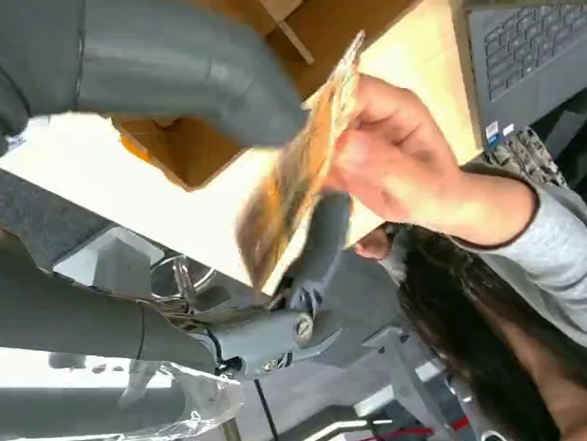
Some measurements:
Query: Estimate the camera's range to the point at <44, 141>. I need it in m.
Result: It's 0.304 metres away.
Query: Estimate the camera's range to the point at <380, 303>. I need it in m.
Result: It's 3.186 metres away.
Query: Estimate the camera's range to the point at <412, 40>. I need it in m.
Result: It's 0.402 metres away.
